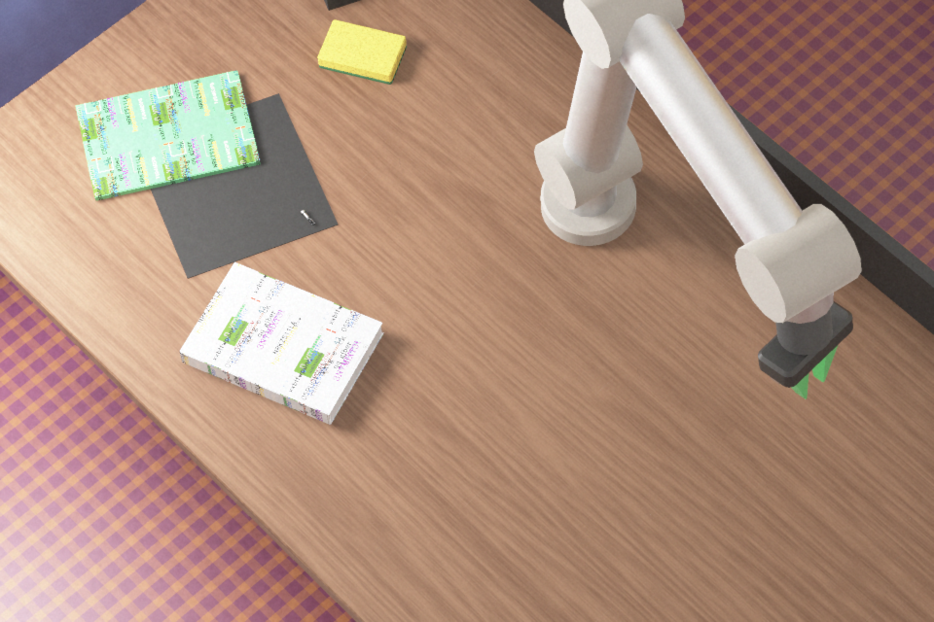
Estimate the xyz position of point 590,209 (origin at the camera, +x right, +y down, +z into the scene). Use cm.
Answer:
(17.4, -14.4, 397.5)

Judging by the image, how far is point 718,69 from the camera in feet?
16.072

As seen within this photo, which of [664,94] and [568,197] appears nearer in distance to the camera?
[664,94]

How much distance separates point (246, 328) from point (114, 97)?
464 mm

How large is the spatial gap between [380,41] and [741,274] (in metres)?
0.942

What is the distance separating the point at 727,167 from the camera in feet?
11.210

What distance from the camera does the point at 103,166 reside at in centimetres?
409.7

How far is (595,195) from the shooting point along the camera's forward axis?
392.2 cm

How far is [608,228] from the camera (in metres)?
3.982

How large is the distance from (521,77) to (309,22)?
1.104 feet

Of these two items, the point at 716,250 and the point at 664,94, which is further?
the point at 716,250

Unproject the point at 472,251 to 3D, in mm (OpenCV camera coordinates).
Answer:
(8, -85, 4012)

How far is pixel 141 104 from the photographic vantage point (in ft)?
13.617

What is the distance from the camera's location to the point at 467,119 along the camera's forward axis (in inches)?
162.54

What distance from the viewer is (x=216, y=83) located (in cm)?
416.5

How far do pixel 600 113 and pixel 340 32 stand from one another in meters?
0.620

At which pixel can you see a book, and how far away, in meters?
[282, 343], 3.911 meters

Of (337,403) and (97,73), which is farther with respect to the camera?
(97,73)
